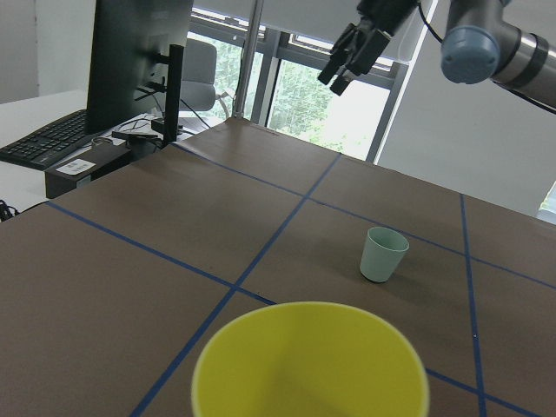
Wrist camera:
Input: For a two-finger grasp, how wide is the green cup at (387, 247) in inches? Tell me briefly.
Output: Around 2.6 inches, I'd say.
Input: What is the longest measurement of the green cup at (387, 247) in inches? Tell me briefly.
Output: 4.2 inches, roughly.
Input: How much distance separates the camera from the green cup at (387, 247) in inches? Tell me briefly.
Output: The camera is 30.6 inches from the green cup at (387, 247).
